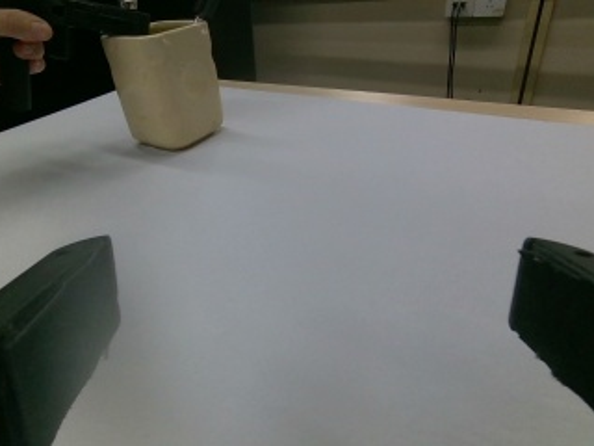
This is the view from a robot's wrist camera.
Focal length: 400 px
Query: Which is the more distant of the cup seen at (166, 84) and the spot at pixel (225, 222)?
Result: cup seen at (166, 84)
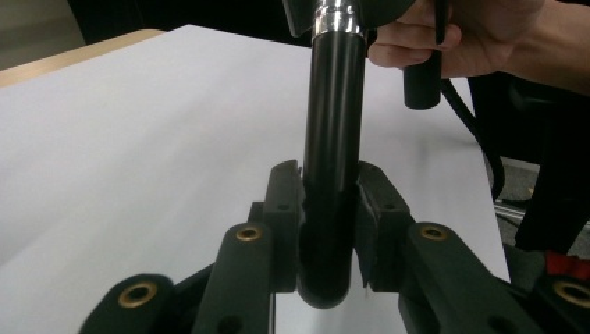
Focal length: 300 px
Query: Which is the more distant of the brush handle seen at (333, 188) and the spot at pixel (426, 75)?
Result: spot at pixel (426, 75)
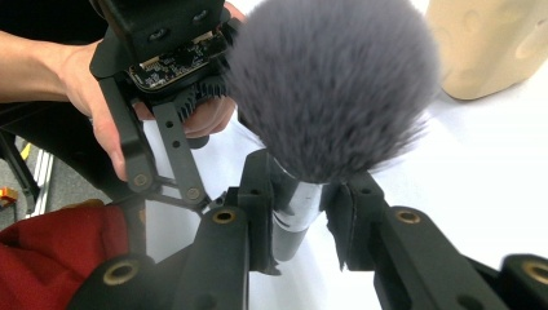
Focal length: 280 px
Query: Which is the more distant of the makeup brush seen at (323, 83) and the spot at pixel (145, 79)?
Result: spot at pixel (145, 79)
